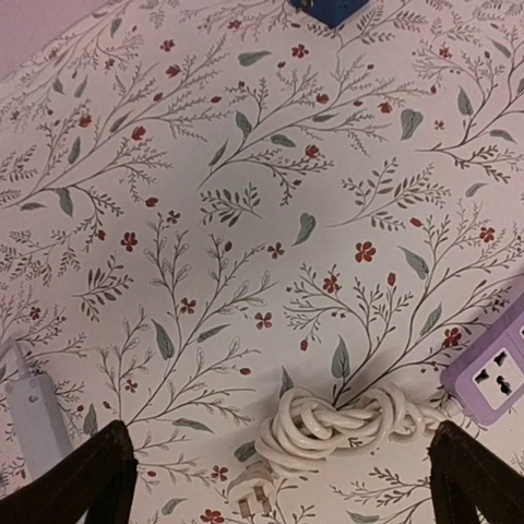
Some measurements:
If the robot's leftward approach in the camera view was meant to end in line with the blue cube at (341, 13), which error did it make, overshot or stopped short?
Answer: overshot
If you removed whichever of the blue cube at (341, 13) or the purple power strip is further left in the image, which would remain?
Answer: the purple power strip
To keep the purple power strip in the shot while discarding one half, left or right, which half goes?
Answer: left
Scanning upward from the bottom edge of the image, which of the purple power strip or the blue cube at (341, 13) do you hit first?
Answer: the purple power strip
